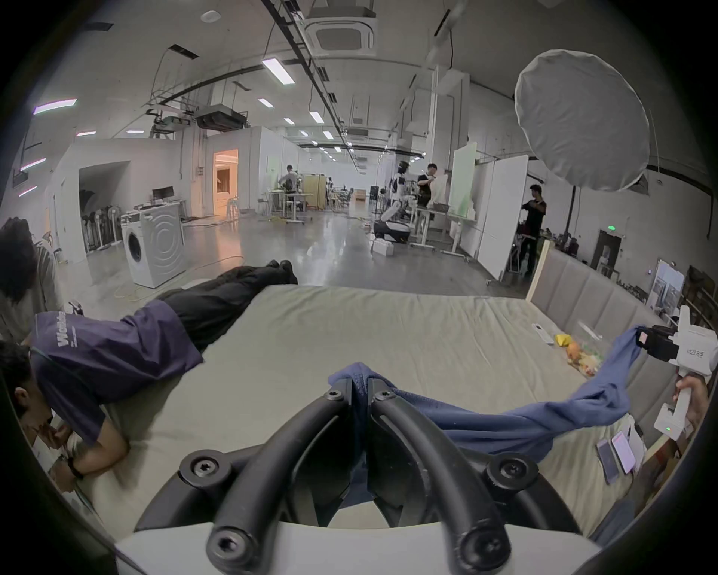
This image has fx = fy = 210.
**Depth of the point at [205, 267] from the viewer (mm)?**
2284mm

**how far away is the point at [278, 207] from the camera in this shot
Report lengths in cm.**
600.4cm

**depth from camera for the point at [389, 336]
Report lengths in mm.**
704mm

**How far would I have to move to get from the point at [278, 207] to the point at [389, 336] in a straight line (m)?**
6.469m

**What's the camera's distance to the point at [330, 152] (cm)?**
618.8cm

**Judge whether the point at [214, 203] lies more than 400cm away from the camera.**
yep

